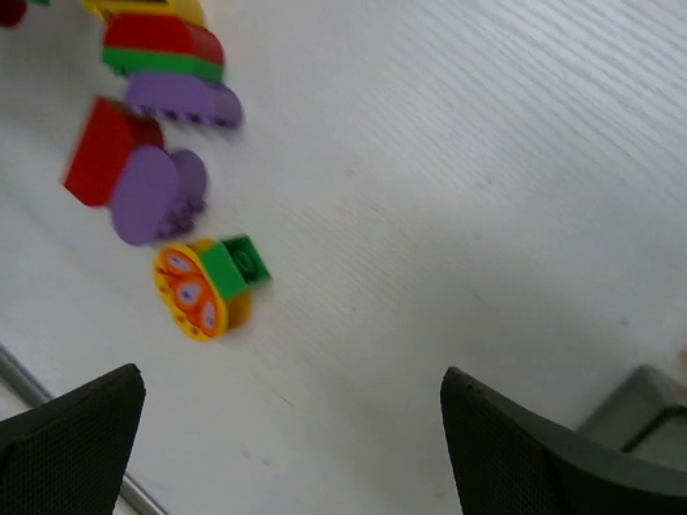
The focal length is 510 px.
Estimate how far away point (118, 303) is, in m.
0.374
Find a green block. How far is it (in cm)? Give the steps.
Position in the image: (124, 59)
Endpoints: (102, 59), (223, 69)
Size in pixels = sqrt((223 - 102)^2 + (69 - 59)^2) = 121 px
Real size ≈ 7.0 cm
Distance = focal length * real size / size in pixels = 510 * 7.0 / 121 = 29.5 cm
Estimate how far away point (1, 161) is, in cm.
38.4
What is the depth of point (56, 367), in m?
0.418
